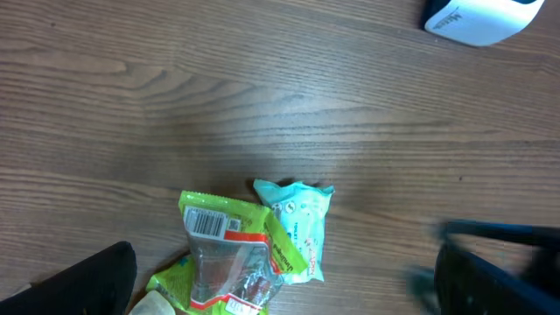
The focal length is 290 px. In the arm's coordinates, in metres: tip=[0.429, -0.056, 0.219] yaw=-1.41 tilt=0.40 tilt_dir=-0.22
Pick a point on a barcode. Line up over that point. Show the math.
Barcode: at (205, 221)
Going straight down, the gripper lands at: (248, 170)
Offset right in the image ≈ -0.040 m
Offset up in the image ≈ -0.035 m
Image right, in the arm's axes = (cos(yaw), sin(yaw)) = (cos(-1.41), sin(-1.41)) = (0.160, -0.987)
Image up, in the arm's axes = (-sin(yaw), cos(yaw)) = (0.987, 0.160)
Move = offset right × image right + offset up × image up = -0.040 × (0.160, -0.987) + (-0.035) × (0.987, 0.160) = (-0.041, 0.034) m
Target = tip + move = (0.429, -0.056) + (-0.041, 0.034) = (0.388, -0.022) m
Length of the move = √((-0.041)² + 0.034²) = 0.053 m
Lined up before the move (within 0.02 m)? 0.053 ≥ 0.02, so no
